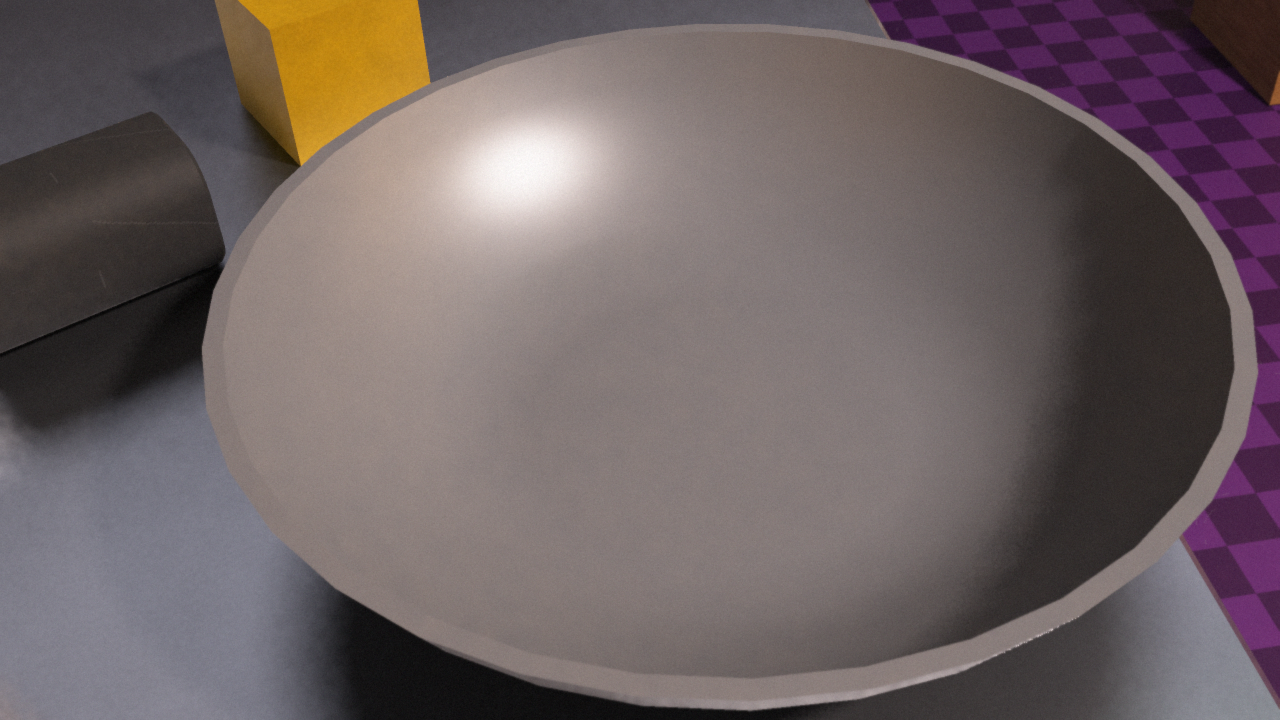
So is the bowl at pixel (729, 364) further from the camera than 11 centimetres, would you say? Write 1 for yes and 0 for no.
1

So is the spot at pixel (341, 357) further from the camera than 50 centimetres, would you say? Write 1 for yes and 0 for no.
0

So is the spot at pixel (187, 566) further from the camera than 10 centimetres, would you say? Write 1 for yes and 0 for no.
1

